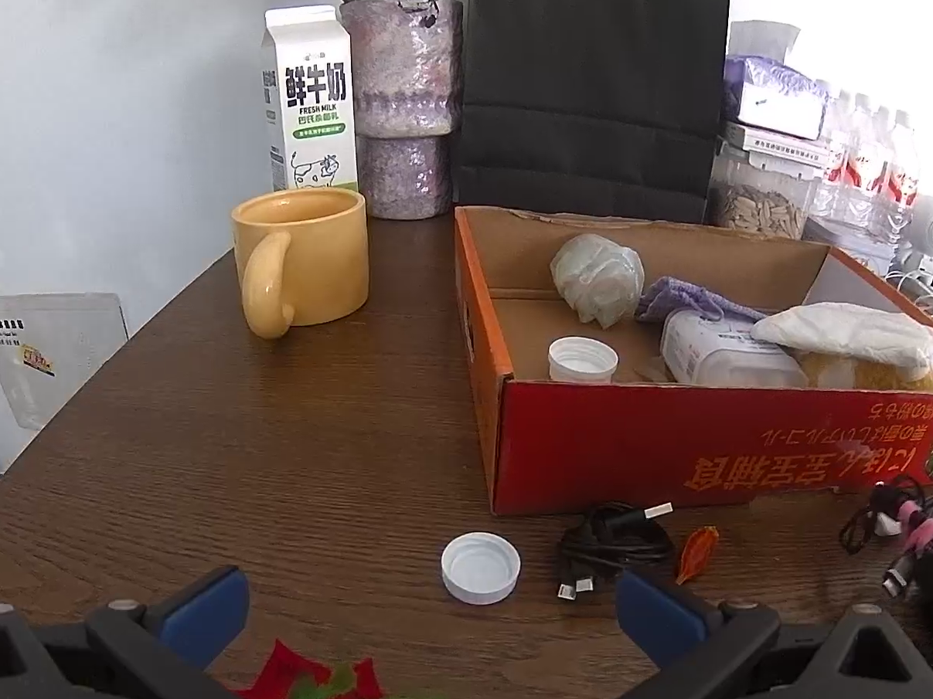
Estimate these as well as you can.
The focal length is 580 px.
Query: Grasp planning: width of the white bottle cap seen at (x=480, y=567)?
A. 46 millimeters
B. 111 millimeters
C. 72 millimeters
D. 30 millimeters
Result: D
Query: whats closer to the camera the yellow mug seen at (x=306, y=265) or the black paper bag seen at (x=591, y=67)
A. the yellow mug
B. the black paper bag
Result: A
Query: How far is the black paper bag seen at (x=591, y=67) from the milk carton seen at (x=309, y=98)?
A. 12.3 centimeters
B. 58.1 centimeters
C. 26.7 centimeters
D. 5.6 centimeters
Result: C
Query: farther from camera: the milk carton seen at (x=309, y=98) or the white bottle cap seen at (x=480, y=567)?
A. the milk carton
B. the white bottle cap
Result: A
